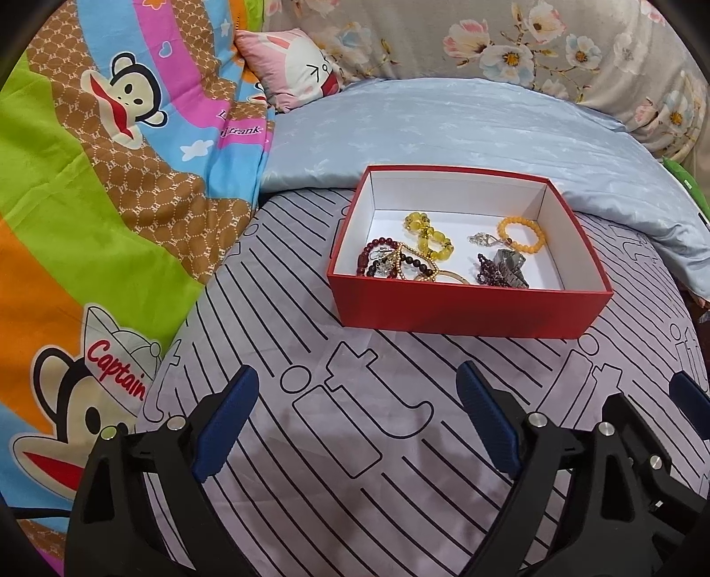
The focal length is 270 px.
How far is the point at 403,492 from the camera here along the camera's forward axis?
145mm

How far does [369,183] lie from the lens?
1.011 feet

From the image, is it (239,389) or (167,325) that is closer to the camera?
(239,389)

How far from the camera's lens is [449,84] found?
2.428 feet

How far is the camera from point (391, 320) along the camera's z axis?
0.216 m

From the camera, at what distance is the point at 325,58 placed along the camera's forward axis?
745 mm

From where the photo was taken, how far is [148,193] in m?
0.289

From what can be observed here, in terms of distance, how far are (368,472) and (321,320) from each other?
13.8 cm

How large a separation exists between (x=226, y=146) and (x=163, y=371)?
411mm

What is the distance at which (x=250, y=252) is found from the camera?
0.327 meters

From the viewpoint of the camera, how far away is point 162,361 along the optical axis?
241 mm

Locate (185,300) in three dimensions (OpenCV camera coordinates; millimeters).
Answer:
(-215, 16, 298)

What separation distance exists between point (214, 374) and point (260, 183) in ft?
1.009

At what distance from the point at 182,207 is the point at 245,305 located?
0.207 meters

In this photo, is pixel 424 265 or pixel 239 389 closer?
pixel 239 389

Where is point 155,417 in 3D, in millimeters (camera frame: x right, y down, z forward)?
(-195, 126, 191)

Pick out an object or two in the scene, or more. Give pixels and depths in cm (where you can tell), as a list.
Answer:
- striped lilac bedsheet [355,465]: 16.2 cm
- yellow bead bracelet [428,235]
- small pink cushion [301,66]: 65.3 cm
- light blue pillow [443,129]: 44.7 cm
- red box [466,310]: 18.7 cm
- floral cover [532,40]

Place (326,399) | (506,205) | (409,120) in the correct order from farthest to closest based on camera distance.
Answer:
(409,120) > (506,205) > (326,399)
